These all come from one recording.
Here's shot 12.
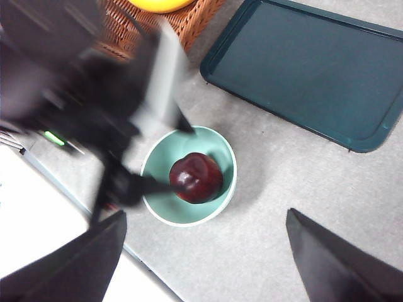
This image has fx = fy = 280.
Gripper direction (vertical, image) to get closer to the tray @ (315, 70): up.
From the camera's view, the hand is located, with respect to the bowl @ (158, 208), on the right.
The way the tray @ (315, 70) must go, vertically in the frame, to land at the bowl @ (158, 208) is down.
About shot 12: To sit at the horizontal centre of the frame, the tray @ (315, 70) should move left.
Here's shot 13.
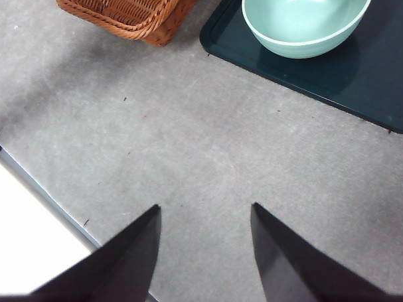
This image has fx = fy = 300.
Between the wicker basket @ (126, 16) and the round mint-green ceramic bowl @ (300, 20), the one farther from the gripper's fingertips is the wicker basket.
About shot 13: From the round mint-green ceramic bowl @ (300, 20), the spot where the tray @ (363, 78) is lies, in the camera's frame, 5.0 centimetres to the right, 7.4 centimetres down and 4.0 centimetres back.
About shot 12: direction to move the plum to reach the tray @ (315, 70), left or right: right
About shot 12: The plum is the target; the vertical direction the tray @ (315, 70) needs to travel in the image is down.
